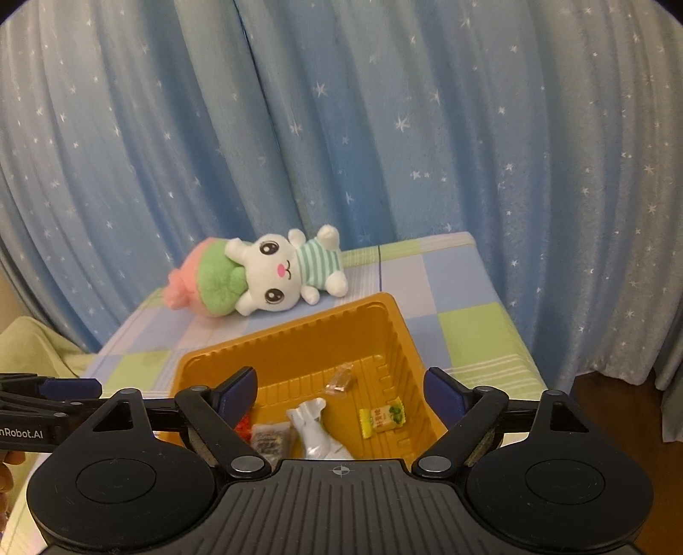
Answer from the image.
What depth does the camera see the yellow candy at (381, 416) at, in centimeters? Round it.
around 29 cm
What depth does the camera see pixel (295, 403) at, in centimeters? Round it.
around 35 cm
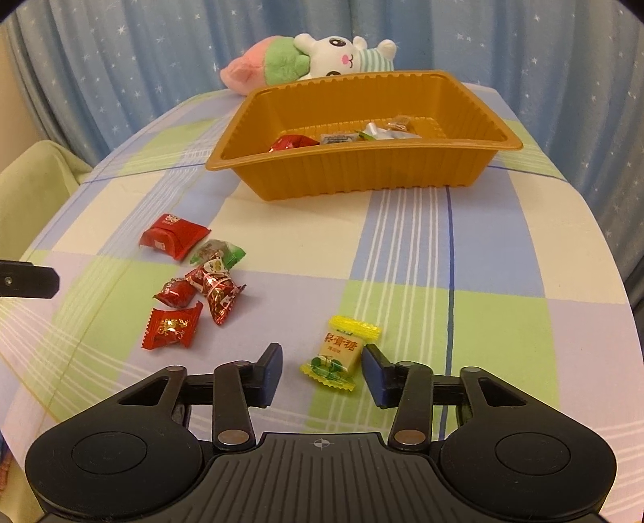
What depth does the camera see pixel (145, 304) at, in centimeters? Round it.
around 22 cm
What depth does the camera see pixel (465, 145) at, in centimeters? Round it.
around 20 cm
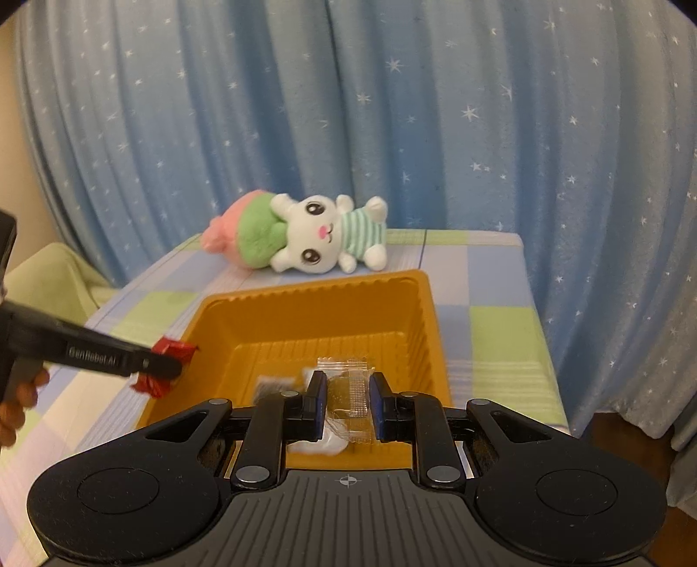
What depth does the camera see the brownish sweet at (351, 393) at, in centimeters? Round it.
around 13 cm
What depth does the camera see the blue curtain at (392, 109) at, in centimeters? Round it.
around 58 cm
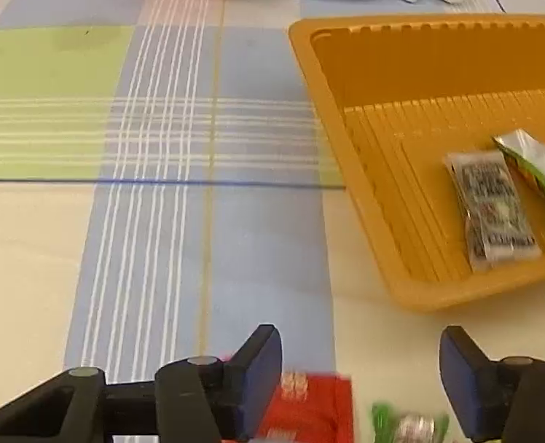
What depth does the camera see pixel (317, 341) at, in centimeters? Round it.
around 29 cm
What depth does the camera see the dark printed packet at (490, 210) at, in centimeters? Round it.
around 32 cm
